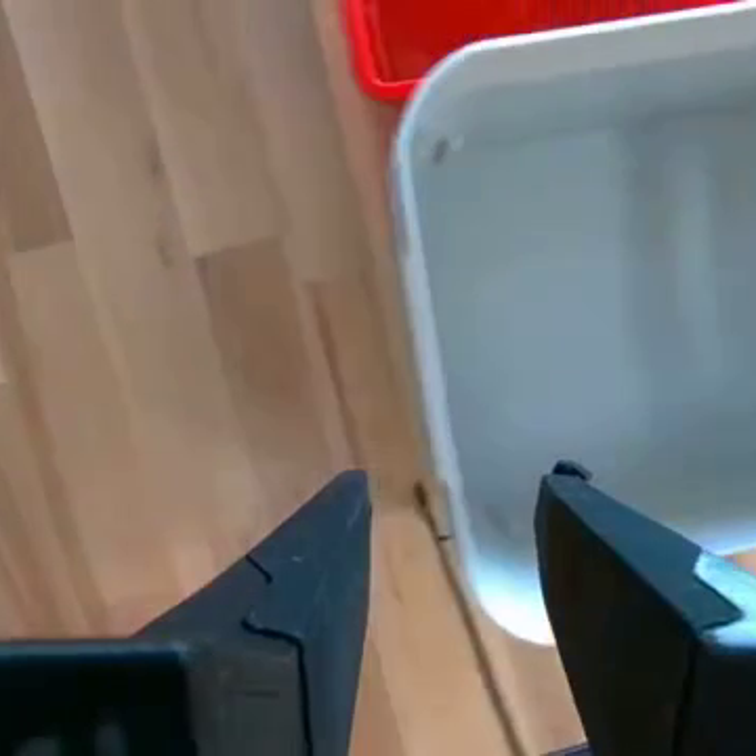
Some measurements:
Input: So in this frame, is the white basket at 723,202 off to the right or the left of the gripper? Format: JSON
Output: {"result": "right"}
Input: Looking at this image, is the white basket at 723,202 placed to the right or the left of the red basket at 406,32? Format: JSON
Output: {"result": "right"}
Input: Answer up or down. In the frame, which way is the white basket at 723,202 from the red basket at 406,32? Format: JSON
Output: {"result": "down"}
